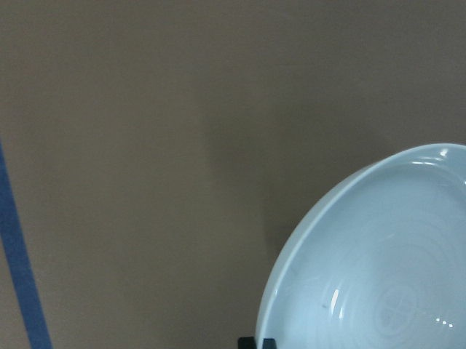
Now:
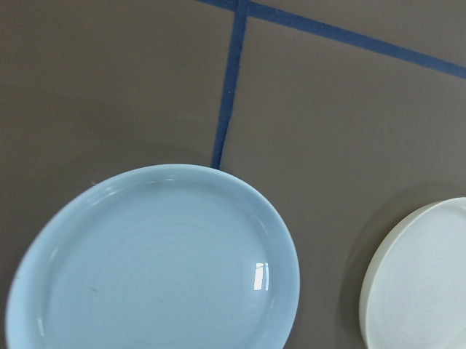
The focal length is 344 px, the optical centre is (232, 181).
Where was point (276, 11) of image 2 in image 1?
out of view
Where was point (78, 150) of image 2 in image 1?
out of view
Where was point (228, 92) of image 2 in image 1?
out of view
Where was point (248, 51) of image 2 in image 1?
out of view
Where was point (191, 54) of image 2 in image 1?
out of view
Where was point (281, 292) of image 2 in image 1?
out of view
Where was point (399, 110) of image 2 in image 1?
out of view
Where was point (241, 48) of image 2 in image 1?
out of view
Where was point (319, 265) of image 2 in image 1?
out of view
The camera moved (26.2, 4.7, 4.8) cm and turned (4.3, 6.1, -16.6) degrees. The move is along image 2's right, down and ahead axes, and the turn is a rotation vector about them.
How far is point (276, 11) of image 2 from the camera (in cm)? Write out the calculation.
Match in image 1: out of view, so can't triangulate
Depth ≈ 24.4 cm
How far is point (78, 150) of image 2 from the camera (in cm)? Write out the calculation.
Match in image 1: out of view, so can't triangulate
Depth ≈ 21.4 cm
